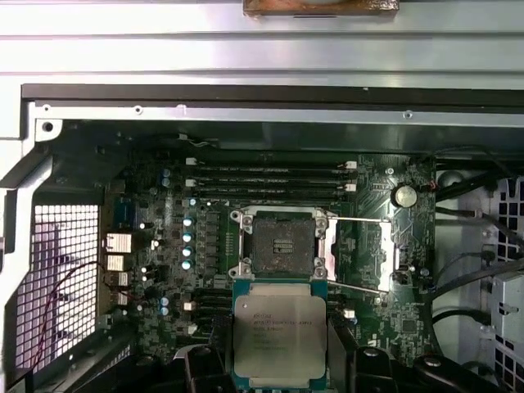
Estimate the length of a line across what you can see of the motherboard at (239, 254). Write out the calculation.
Real size ≈ 30.1 cm
Opposite edges: (107, 252), (433, 257)
Size in pixels = √((433 − 107)² + (257 − 252)²) = 326 px
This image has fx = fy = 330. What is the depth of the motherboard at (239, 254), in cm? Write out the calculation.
Distance = focal length × real size / size in pixels = 330 × 30.1 / 326 = 30.5 cm
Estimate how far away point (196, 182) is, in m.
0.304
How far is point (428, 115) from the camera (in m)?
0.162
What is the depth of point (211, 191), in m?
0.314
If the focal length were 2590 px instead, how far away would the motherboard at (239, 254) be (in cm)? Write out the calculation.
Distance = focal length × real size / size in pixels = 2590 × 30.1 / 326 = 239.1 cm
